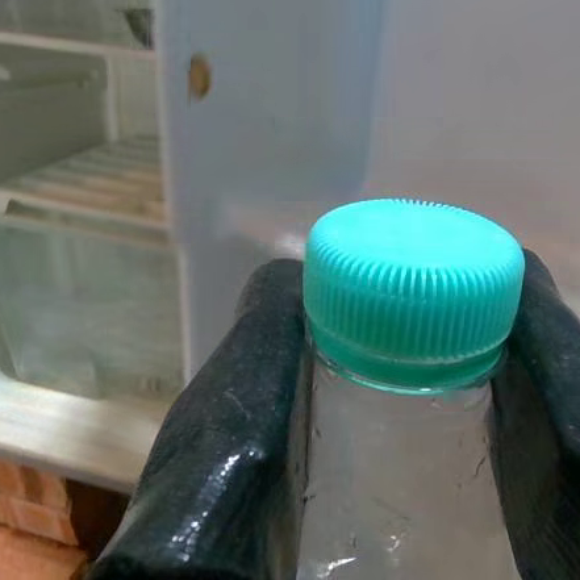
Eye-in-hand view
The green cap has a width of 2.8 cm.
